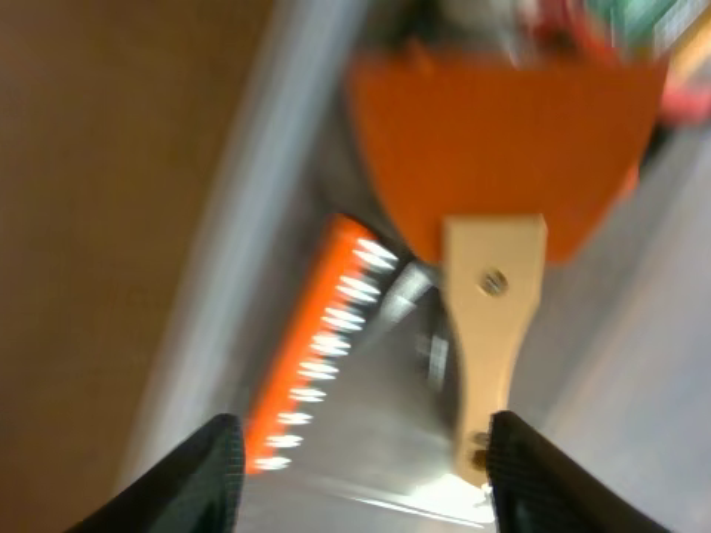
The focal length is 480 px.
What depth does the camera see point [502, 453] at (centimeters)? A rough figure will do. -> 8 cm.
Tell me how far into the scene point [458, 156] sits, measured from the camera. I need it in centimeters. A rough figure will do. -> 17 cm.
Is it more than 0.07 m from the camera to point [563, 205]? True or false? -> True.
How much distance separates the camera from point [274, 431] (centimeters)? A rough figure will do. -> 23 cm.
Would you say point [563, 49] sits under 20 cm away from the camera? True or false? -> True.
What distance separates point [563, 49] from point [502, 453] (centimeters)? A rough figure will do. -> 13 cm.
